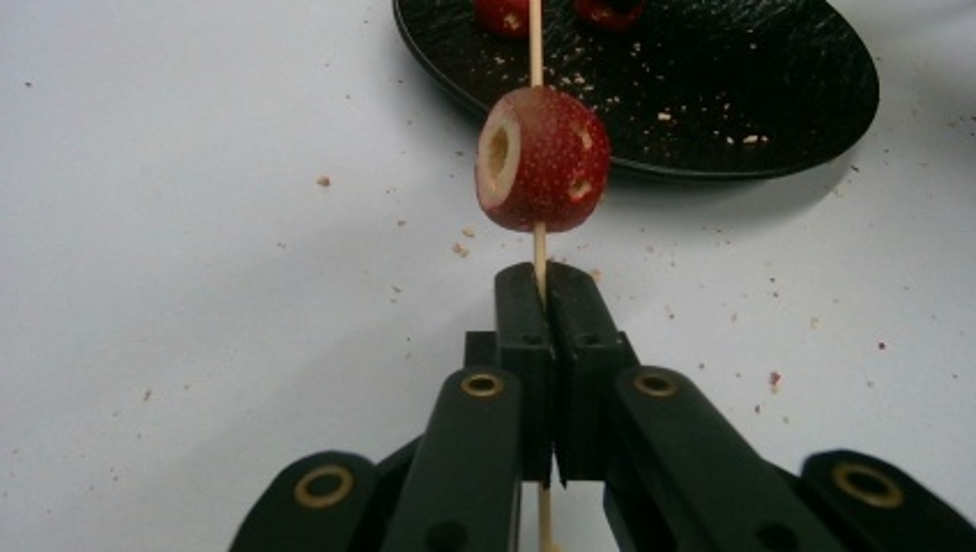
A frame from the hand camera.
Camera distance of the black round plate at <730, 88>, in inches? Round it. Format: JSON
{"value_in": 8}
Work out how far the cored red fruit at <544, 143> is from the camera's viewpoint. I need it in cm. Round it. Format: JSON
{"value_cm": 8}
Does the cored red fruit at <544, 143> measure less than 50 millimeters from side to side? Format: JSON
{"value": true}
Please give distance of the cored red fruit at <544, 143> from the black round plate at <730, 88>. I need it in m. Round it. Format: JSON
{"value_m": 0.18}
